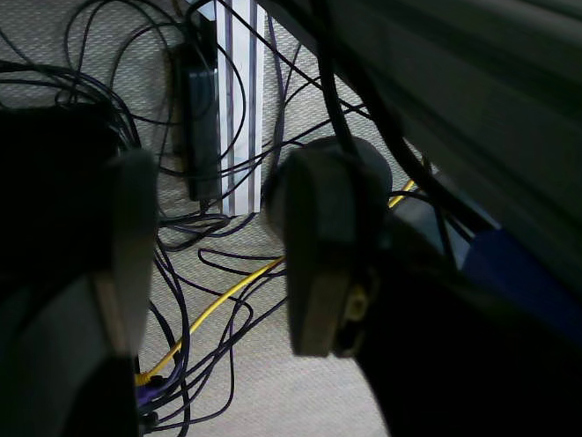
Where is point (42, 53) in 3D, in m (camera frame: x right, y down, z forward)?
(-0.287, -0.191, 0.518)

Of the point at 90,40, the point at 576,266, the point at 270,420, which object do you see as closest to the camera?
the point at 576,266

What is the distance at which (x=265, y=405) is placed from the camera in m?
1.055

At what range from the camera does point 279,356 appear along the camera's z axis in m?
0.972

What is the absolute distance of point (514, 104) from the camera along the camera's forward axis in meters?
0.149

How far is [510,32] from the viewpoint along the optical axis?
14.8 cm

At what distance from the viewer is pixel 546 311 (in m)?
0.141

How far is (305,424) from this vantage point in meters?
1.134

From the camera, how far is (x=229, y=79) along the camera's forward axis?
0.569 m

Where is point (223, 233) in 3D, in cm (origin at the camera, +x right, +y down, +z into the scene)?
(-10.4, 2.2, 71.5)

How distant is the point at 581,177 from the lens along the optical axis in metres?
0.133

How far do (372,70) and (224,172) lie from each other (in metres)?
0.432

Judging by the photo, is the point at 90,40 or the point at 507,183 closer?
the point at 507,183

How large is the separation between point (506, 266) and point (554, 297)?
15 millimetres

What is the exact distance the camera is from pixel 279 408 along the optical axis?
3.518 ft

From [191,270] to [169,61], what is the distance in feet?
1.066

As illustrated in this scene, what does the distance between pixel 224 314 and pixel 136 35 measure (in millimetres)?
481

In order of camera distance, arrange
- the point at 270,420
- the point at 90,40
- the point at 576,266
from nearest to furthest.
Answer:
1. the point at 576,266
2. the point at 90,40
3. the point at 270,420

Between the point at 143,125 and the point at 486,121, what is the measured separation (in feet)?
1.708

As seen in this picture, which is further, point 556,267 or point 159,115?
point 159,115

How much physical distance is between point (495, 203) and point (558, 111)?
1.41 inches

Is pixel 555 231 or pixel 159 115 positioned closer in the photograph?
pixel 555 231

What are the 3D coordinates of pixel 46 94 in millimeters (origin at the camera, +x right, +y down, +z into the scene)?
(-296, -149, 544)
